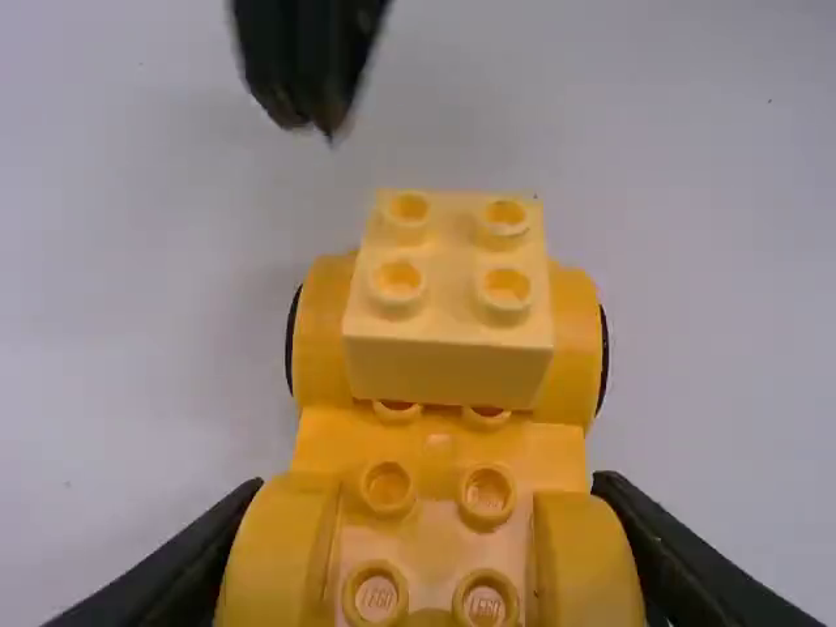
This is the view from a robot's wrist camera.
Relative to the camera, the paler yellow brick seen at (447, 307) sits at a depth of 7.8 centimeters.
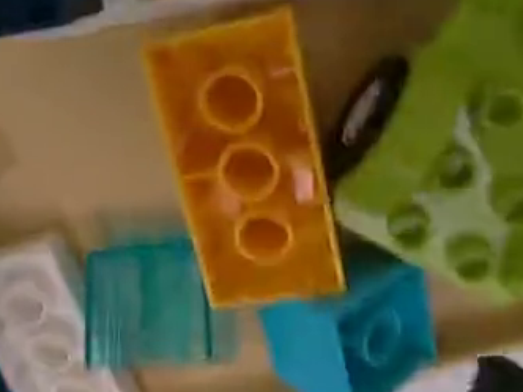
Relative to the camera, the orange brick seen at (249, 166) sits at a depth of 13.5 centimeters.
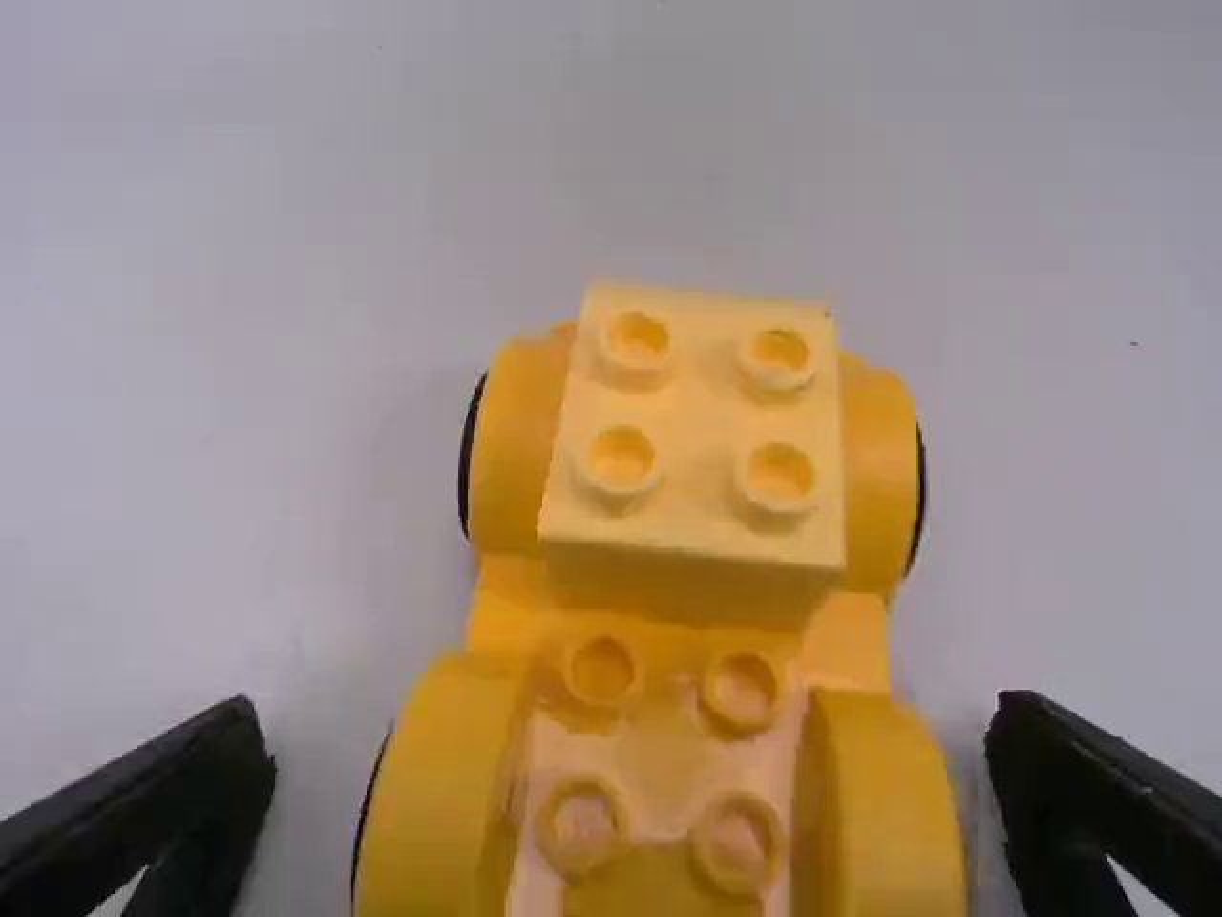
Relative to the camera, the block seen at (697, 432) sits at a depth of 8.3 centimeters.
